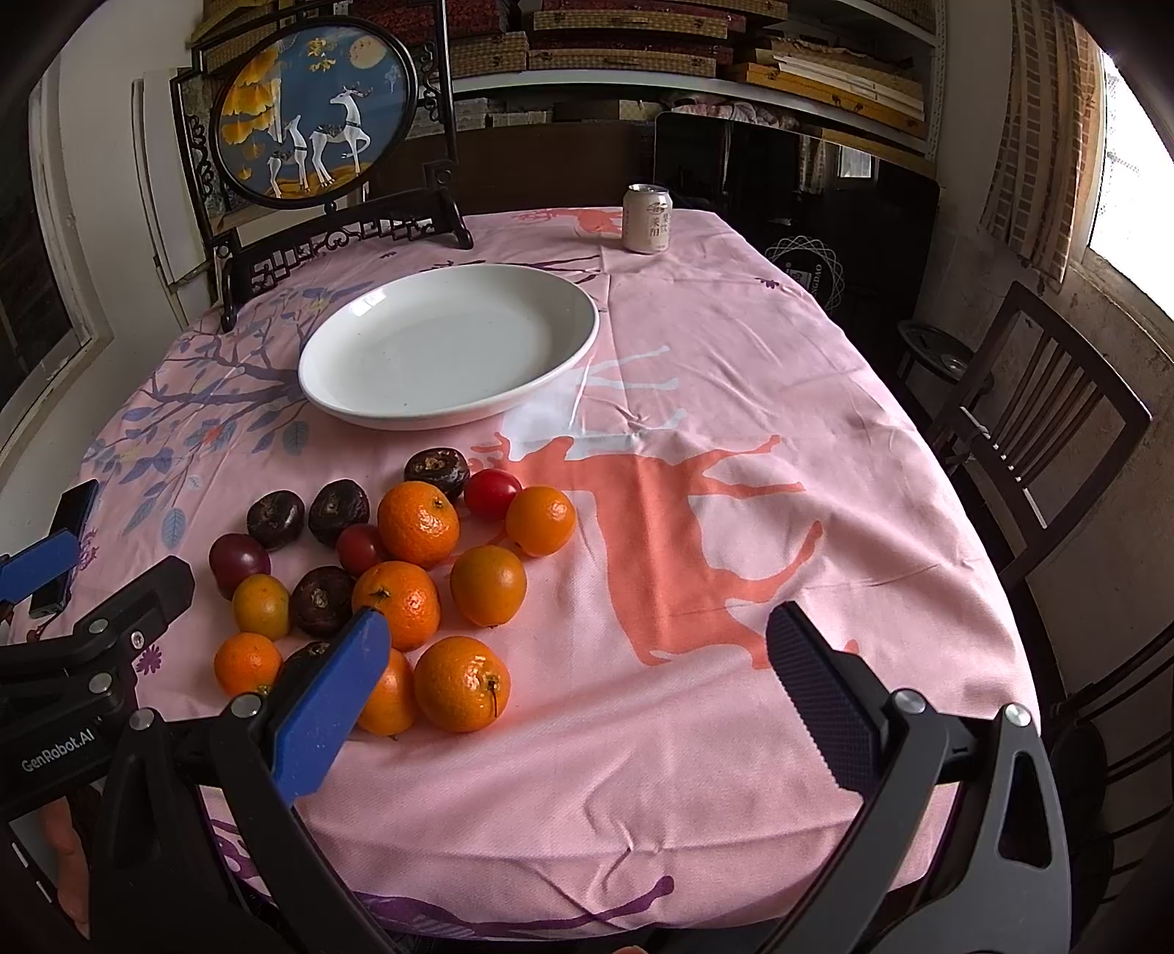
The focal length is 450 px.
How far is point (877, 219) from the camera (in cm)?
112.9
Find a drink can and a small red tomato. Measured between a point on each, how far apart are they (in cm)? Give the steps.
Drink can: pixel (646, 203), depth ≈ 49.6 cm
Small red tomato: pixel (491, 488), depth ≈ 24.3 cm
Difference across the image ≈ 38.0 cm
Depth difference = 49.6 - 24.3 = 25.3 cm
Total distance = sqrt(difference across the image^2 + depth difference^2) = sqrt(38.0^2 + 25.3^2) = 45.7 cm
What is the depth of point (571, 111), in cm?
103.8
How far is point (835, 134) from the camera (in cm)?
88.4
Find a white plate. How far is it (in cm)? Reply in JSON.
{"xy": [446, 346], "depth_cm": 37.4}
